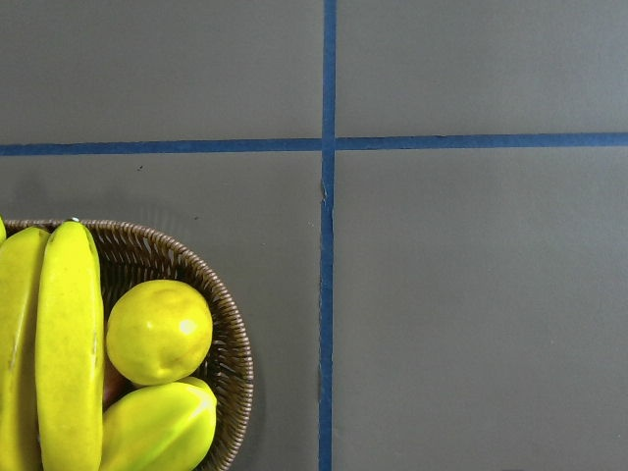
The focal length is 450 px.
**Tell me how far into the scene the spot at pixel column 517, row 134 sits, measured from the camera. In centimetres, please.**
34.9 centimetres

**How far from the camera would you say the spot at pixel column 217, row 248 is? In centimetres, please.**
37.4 centimetres

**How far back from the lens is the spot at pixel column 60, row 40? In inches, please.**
15.5 inches

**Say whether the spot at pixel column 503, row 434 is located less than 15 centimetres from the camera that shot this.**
no

